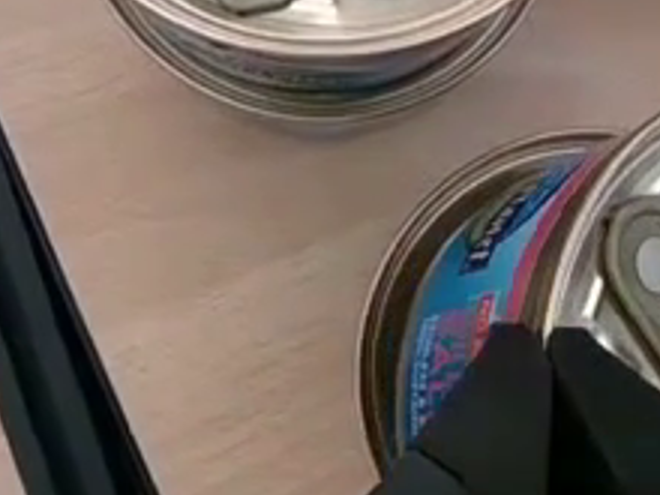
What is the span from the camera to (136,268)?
0.213 metres

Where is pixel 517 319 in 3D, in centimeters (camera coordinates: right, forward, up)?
(2.3, 11.6, -0.9)

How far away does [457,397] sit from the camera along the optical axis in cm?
8.6

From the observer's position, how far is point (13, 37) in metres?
0.212

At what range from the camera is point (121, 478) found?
230 millimetres

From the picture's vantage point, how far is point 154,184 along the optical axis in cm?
21.4

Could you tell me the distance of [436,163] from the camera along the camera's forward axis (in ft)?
0.707

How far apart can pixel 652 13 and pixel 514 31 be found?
0.034m

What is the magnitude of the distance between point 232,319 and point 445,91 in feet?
0.221

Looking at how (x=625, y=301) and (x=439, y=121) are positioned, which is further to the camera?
(x=439, y=121)

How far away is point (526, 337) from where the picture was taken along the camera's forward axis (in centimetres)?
10.1

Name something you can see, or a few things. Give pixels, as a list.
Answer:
- blue-and-red label (436, 316)

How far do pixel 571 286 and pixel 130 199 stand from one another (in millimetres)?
124

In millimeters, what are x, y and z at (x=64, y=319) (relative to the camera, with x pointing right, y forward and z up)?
(-59, 230, -16)

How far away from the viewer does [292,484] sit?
0.212 m

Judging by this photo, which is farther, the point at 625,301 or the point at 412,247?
the point at 412,247

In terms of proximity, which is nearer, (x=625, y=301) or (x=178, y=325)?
(x=625, y=301)
